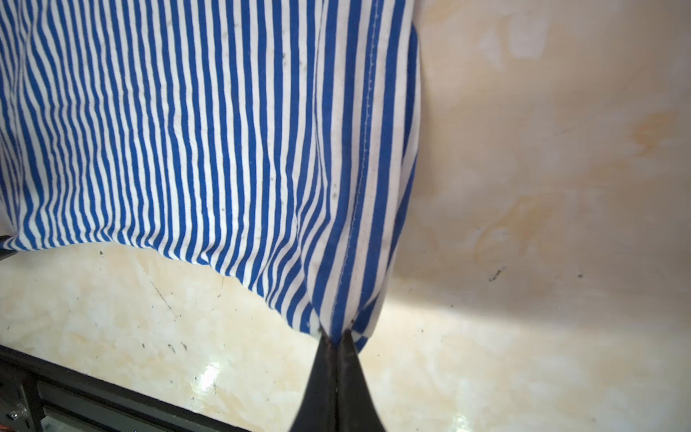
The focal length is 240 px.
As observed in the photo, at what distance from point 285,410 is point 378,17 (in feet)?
0.726

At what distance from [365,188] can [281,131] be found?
0.054 m

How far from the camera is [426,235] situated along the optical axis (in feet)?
0.389

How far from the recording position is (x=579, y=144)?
0.096 meters

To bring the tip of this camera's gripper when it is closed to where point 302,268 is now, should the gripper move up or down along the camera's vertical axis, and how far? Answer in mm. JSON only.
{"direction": "up", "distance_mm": 19}

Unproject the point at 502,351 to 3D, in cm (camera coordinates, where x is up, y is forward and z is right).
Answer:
(-6.6, 11.8, 8.1)

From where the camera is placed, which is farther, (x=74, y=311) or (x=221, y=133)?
(x=74, y=311)

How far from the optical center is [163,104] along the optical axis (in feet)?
0.476

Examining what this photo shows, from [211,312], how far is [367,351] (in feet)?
0.359

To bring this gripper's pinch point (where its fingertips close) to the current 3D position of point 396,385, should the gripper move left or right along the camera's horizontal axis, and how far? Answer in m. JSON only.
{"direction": "right", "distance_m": 0.035}

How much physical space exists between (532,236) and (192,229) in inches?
7.24

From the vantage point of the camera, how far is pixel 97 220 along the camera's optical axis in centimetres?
17.7

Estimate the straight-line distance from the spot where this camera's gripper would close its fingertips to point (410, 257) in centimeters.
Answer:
5.4

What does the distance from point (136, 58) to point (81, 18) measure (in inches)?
1.98

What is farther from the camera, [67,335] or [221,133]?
[67,335]

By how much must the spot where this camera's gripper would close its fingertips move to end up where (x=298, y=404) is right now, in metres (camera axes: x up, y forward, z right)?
(-0.072, 0.066, -0.025)

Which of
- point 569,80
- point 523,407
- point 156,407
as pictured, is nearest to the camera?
point 569,80

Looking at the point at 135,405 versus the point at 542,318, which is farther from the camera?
the point at 135,405

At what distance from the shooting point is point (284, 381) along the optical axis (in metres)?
0.160

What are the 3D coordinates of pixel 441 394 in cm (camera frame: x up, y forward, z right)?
(-9.5, 13.0, 5.7)

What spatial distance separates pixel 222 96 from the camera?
13.4 cm

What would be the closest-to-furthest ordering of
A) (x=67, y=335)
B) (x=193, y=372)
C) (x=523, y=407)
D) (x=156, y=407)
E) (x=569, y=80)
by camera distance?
(x=569, y=80) → (x=523, y=407) → (x=193, y=372) → (x=156, y=407) → (x=67, y=335)

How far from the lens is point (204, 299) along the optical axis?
16.8 centimetres

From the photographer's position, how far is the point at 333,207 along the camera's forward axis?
113 millimetres

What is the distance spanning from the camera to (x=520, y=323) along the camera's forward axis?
0.372ft

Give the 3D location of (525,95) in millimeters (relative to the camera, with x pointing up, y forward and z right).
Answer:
(42, 98, 77)

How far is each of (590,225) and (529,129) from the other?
4.5 cm
